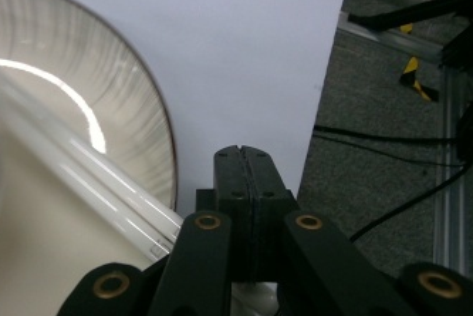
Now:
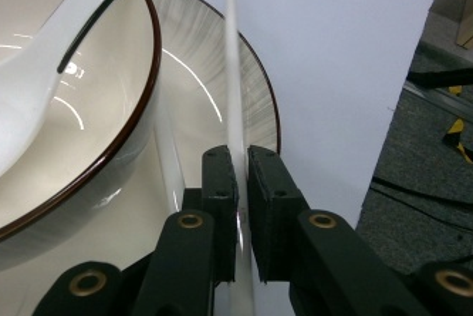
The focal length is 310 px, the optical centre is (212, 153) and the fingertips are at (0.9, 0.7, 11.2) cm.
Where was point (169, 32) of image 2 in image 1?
[26, 34]
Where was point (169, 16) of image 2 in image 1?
[18, 15]
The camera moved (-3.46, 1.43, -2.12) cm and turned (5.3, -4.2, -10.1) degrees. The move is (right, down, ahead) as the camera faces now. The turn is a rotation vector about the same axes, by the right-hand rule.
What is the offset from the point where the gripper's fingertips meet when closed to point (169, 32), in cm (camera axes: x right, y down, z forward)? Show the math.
In image 1: (26, 34)
Lens distortion: small
Corrected for the turn = (26, 34) rotated by (-5.3, 4.2, 10.1) degrees = (80, 43)
Parallax in x = 80 - 169 = -89 px
Pixels from centre = 80 - 212 = -132 px
Depth = (focal length · move right - pixels from centre · move ahead) / parallax = (310 · (-3.46) - (-132) · (-2.12)) / (-89) = (-1072.6 - 279.84) / (-89) = -1352.44 / (-89) = 15.2 cm
Right of the camera = (x - centre x) · depth / focal length = (169 - 212) · 15.2 / 310 = -2.1 cm
Down from the camera = (y - centre y) · depth / focal length = (32 - 153) · 15.2 / 310 = -5.9 cm
Offset = (right, down, depth) - fingertips = (-2.1, -5.9, 15.2) - (0.9, 0.7, 11.2) = (-3.0, -6.6, 4.0) cm
Between the fingers? no
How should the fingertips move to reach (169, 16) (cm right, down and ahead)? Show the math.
In image 1: (18, 15)
Lens distortion: small
Corrected for the turn = (18, 15) rotated by (-5.3, 4.2, 10.1) degrees = (77, 25)
Parallax in x = 77 - 169 = -92 px
Pixels from centre = 77 - 212 = -135 px
Depth = (focal length · move right - pixels from centre · move ahead) / parallax = (310 · (-3.46) - (-135) · (-2.12)) / (-92) = (-1072.6 - 286.2) / (-92) = -1358.8 / (-92) = 14.8 cm
Right of the camera = (x - centre x) · depth / focal length = (169 - 212) · 14.8 / 310 = -2.1 cm
Down from the camera = (y - centre y) · depth / focal length = (16 - 153) · 14.8 / 310 = -6.5 cm
Offset = (right, down, depth) - fingertips = (-2.1, -6.5, 14.8) - (0.9, 0.7, 11.2) = (-3.0, -7.2, 3.6) cm
Between the fingers? no
